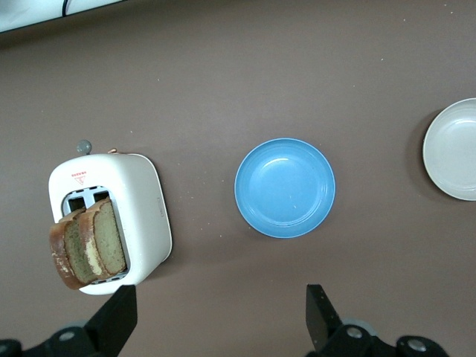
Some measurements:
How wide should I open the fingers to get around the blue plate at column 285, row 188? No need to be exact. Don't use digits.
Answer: Eight inches
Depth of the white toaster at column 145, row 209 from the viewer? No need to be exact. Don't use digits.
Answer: Nineteen inches
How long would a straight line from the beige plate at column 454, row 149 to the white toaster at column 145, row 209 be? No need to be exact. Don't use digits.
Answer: Twenty-four inches
